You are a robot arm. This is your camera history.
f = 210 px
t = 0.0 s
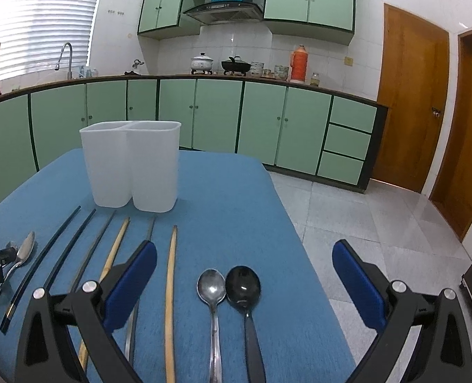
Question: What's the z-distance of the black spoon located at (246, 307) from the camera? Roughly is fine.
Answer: 17 centimeters

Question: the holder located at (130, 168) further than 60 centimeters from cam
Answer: no

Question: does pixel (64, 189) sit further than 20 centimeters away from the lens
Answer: yes

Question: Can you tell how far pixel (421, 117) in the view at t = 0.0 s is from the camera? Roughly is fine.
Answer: 147 centimeters

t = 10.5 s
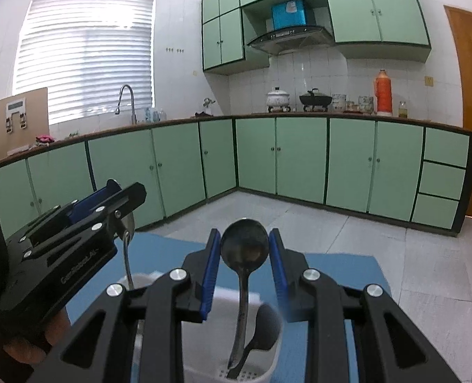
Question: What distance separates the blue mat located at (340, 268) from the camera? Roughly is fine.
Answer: 32 centimeters

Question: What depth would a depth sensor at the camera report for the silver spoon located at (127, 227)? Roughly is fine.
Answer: 15 centimeters

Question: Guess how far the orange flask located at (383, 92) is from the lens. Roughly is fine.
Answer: 107 centimeters

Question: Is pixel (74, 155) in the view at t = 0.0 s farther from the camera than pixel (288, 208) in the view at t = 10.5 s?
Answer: no

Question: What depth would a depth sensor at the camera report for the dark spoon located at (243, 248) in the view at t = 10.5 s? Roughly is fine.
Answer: 12 centimeters

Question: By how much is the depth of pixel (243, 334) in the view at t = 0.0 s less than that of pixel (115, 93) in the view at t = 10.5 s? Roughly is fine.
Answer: 140 centimeters

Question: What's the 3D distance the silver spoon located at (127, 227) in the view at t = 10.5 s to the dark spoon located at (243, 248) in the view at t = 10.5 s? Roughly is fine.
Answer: 10 centimeters

